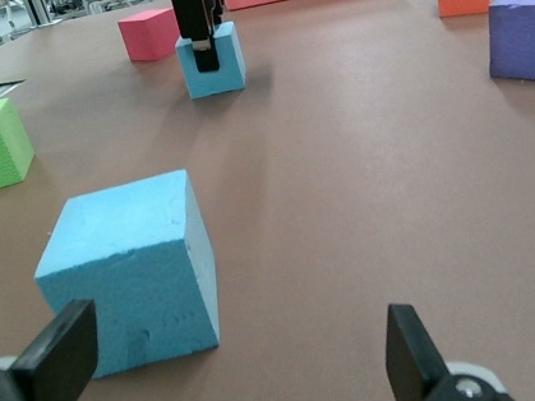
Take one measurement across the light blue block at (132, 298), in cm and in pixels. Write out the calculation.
Physical span ≈ 7.9 cm
Edges: (104, 191), (149, 361)
Span in pixels = sqrt((149 - 104)^2 + (361 - 191)^2) = 176 px
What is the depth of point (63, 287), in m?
0.193
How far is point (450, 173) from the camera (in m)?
0.302
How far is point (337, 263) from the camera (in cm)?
25.0
